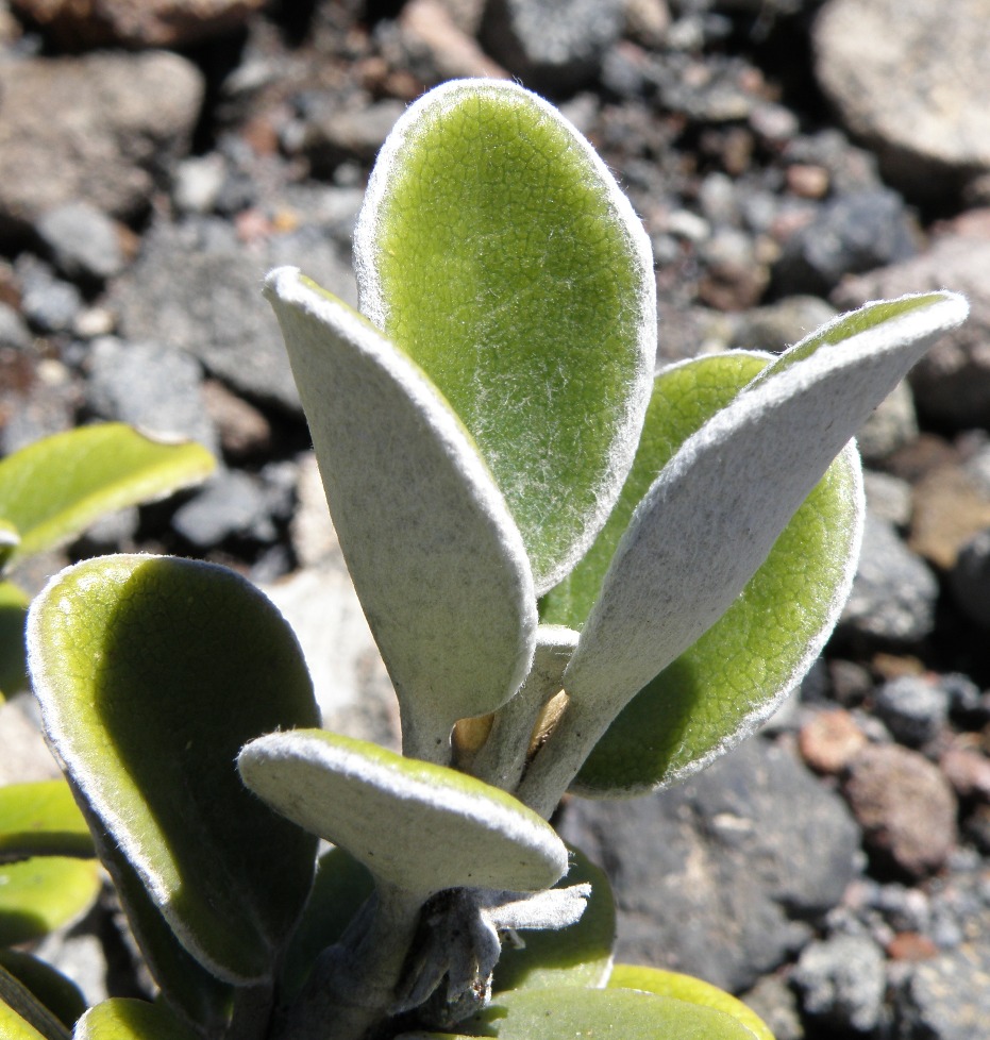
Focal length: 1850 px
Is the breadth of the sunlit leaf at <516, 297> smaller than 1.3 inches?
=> yes
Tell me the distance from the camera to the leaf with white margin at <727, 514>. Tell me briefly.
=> Roughly 4.9 inches.
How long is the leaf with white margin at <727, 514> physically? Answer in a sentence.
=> It's about 1.7 inches long.
